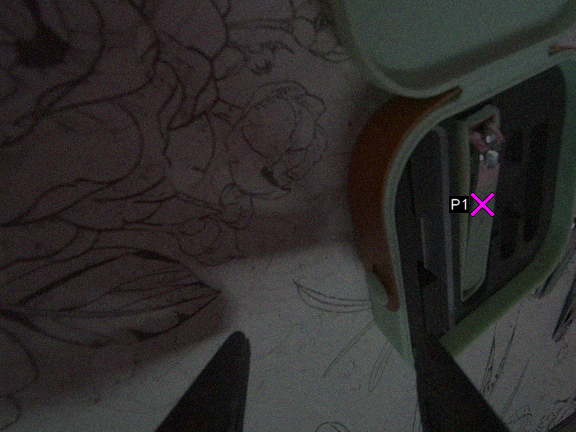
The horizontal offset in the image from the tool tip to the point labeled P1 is five centimetres right.
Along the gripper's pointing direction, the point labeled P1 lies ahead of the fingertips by four centimetres.
